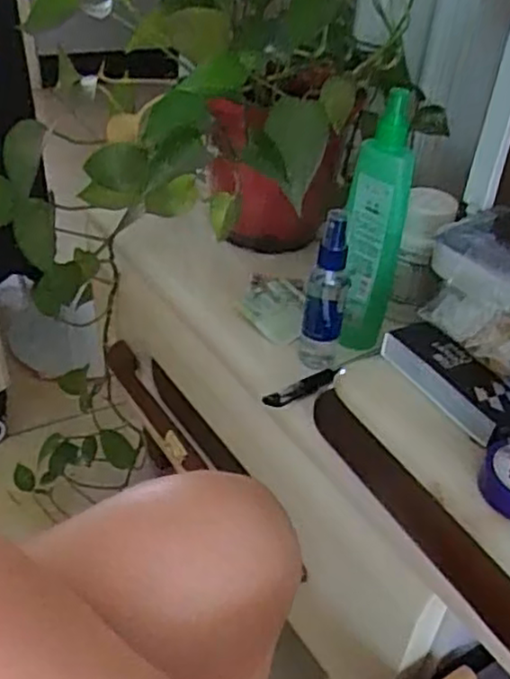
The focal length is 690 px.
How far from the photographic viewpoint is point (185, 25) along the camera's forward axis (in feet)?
2.122

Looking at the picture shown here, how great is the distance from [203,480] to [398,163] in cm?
28.9

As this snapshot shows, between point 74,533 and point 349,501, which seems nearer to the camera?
point 74,533

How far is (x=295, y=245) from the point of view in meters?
0.716

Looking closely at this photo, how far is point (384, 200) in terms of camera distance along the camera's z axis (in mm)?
535

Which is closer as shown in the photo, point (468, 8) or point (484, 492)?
point (484, 492)

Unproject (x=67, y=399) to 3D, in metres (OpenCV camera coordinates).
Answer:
(-0.299, 0.097, 1.109)

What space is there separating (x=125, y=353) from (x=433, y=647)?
46.9 cm

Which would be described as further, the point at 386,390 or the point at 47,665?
the point at 386,390

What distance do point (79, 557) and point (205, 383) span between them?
363mm

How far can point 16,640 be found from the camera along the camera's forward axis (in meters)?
0.259

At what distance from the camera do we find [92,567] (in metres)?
0.318

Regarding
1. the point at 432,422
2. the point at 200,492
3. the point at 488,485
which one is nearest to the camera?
the point at 200,492

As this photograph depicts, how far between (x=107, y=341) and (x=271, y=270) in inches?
8.73

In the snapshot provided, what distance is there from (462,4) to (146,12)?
1.249 feet

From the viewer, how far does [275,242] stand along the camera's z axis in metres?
0.706

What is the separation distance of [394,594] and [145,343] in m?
0.396

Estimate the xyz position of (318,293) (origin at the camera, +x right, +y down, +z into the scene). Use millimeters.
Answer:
(51, -36, 559)

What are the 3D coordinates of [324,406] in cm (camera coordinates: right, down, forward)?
(5.0, 4.8, 49.2)

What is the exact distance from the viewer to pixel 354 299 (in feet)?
1.904

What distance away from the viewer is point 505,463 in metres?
0.380

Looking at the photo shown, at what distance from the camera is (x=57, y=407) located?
1.109m

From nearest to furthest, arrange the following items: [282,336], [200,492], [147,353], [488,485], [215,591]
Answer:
[215,591] < [200,492] < [488,485] < [282,336] < [147,353]
